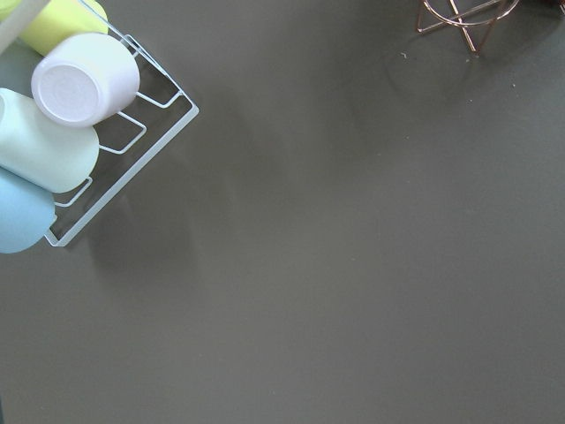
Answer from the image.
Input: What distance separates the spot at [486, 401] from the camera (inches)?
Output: 14.4 inches.
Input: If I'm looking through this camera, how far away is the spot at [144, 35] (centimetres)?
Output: 47.9 centimetres.
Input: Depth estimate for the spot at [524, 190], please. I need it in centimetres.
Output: 37.9 centimetres.
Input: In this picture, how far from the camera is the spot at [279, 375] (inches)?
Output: 16.0 inches.
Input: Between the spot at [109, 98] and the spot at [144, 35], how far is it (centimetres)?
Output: 20.0 centimetres.
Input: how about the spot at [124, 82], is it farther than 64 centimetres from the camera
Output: No.
